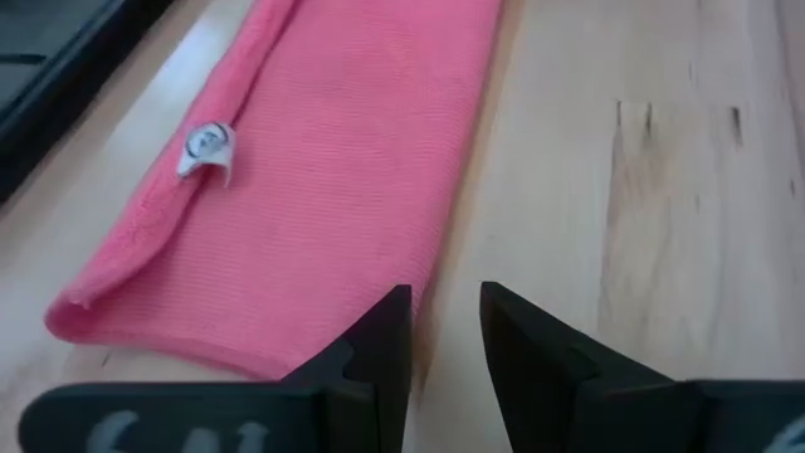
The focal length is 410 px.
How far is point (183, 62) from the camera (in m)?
0.230
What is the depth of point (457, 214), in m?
0.143
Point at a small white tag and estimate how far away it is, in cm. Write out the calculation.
Location: (210, 139)
Opposite edges: (185, 147), (232, 156)
Apparent size = √((232 − 185)² + (156 − 147)²) = 48 px
Physical size ≈ 1.8 cm
Distance from the camera = focal length × physical size / apparent size = 410 × 1.8 / 48 = 15.4 cm
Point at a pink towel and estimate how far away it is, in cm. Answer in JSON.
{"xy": [235, 271], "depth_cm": 14.7}
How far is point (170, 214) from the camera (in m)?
0.153
